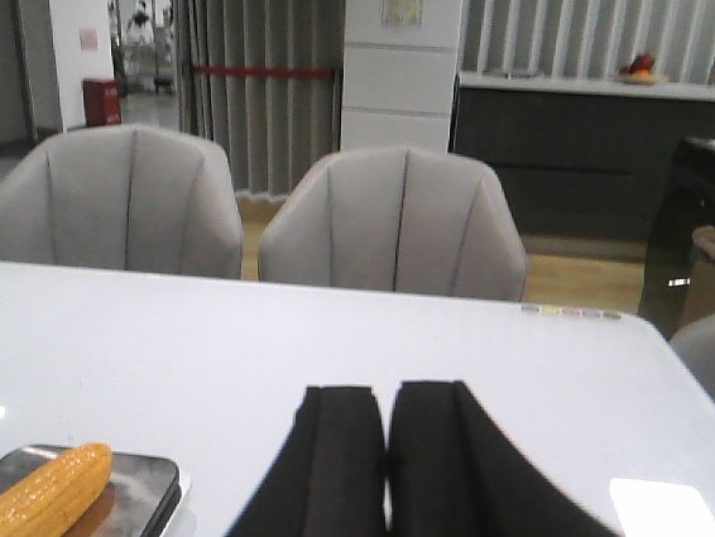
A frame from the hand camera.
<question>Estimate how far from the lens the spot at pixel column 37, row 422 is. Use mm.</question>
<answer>approximately 591 millimetres</answer>
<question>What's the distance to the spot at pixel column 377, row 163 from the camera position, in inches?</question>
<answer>approximately 47.4 inches</answer>
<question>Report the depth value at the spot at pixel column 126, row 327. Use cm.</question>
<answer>approximately 77.7 centimetres</answer>
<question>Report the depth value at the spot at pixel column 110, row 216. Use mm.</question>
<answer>approximately 1234 millimetres</answer>
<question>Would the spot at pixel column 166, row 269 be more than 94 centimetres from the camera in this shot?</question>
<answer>yep</answer>
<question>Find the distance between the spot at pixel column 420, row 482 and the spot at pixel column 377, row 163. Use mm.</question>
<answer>approximately 1142 millimetres</answer>
